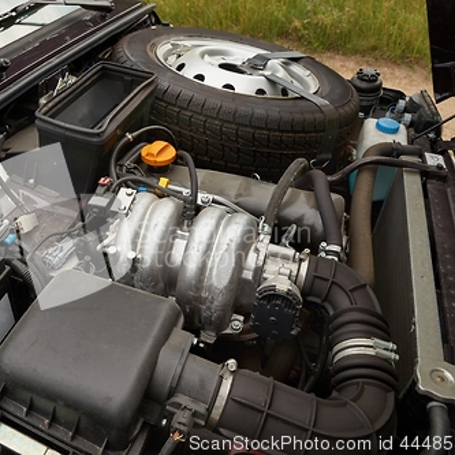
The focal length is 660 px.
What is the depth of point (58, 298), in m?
0.910
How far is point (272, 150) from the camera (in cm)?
130.8
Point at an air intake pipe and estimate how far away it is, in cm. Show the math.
Location: (350, 379)
Opposite edges: (272, 440), (379, 306)
Apparent span = sqrt((379 - 272)^2 + (440 - 306)^2) = 171 px
Real span ≈ 21.9 cm
Distance from the camera = focal length * real span / apparent span = 660 * 21.9 / 171 = 84.5 cm
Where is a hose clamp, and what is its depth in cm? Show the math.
Location: (222, 392)
Opposite edges: (211, 429), (232, 360)
Apparent span = sqrt((232 - 211)^2 + (429 - 360)^2) = 72 px
Real span ≈ 9.4 cm
Distance from the camera = focal length * real span / apparent span = 660 * 9.4 / 72 = 86.2 cm
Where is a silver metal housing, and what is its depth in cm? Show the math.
Location: (197, 260)
Opposite edges: (114, 237), (295, 282)
Apparent span = sqrt((295 - 114)^2 + (282 - 237)^2) = 187 px
Real span ≈ 28.0 cm
Distance from the camera = focal length * real span / apparent span = 660 * 28.0 / 187 = 98.8 cm
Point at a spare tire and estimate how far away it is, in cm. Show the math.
Location: (238, 100)
Opposite edges: (112, 53), (347, 138)
Apparent span = sqrt((347 - 112)^2 + (138 - 53)^2) = 250 px
Real span ≈ 50.2 cm
Distance from the camera = focal length * real span / apparent span = 660 * 50.2 / 250 = 132.5 cm
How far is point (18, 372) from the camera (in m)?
0.836
